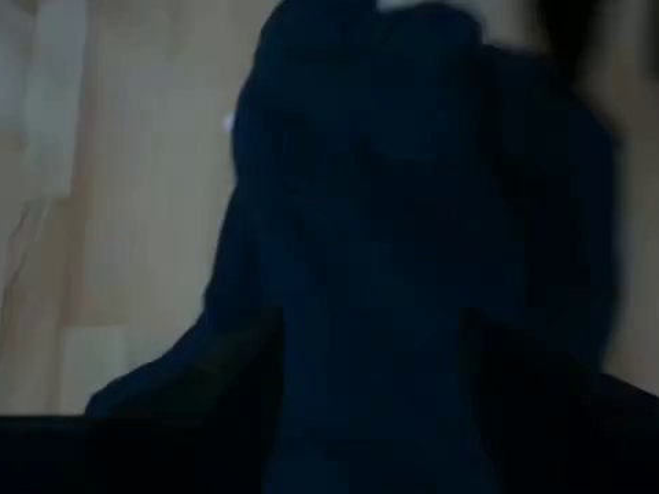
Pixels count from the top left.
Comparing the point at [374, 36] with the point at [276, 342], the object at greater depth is the point at [374, 36].
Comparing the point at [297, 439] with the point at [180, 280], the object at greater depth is the point at [180, 280].
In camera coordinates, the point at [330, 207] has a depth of 20.1 centimeters.
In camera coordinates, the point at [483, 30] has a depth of 20.5 centimeters.
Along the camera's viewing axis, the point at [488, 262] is 17.9 centimeters out.
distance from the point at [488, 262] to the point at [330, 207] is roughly 7.1 centimeters
